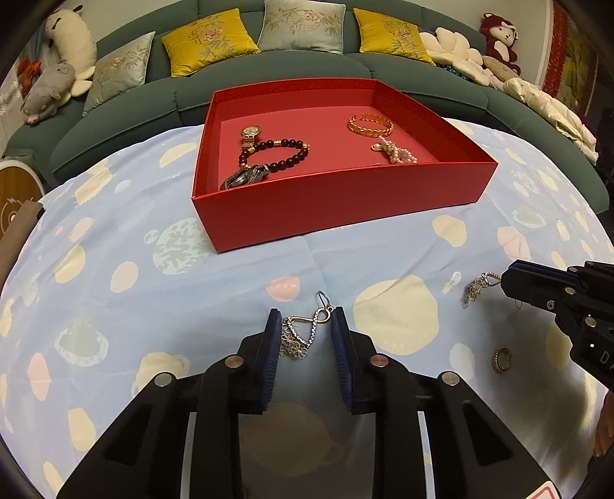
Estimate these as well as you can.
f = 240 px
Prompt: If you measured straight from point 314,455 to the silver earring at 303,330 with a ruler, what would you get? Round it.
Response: ~7cm

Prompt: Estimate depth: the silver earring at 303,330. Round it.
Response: ~12cm

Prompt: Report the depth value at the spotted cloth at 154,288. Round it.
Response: ~14cm

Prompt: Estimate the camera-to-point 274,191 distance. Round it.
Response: ~12cm

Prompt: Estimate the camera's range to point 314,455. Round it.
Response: ~8cm

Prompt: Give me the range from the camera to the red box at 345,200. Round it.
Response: ~14cm

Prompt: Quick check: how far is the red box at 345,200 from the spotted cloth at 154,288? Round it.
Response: ~14cm

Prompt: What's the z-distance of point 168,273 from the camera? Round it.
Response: ~14cm

